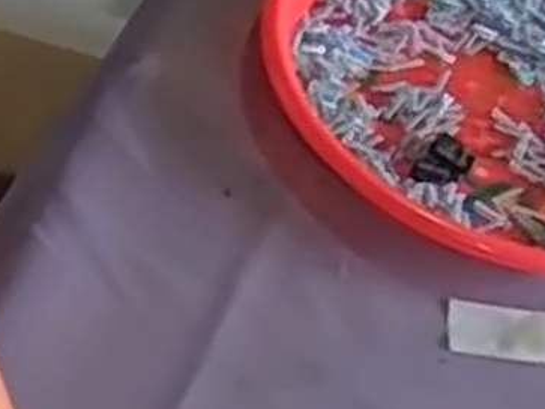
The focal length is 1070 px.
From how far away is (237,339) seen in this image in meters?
0.430

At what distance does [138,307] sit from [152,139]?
9.5 centimetres

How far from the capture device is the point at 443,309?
0.466 m

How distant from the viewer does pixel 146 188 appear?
1.554 ft

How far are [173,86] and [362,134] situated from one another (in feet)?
0.300

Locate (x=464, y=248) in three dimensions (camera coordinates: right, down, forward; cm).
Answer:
(8.0, 2.0, 47.4)

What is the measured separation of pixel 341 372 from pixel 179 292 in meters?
0.072

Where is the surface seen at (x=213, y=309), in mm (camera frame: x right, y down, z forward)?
(-24, 43, 438)

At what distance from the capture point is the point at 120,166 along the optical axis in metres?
0.478

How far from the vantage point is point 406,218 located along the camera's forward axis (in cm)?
47.5

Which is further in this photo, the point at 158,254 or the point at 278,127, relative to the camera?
the point at 278,127

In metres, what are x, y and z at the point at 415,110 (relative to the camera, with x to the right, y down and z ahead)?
(0.065, -0.044, 0.529)

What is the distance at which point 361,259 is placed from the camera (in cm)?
47.6

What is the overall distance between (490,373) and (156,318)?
0.137m

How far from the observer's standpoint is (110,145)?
0.483m

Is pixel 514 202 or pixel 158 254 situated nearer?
pixel 158 254

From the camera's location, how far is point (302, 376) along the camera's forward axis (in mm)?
428

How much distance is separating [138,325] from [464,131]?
19.7cm

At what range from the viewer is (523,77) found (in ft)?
1.839
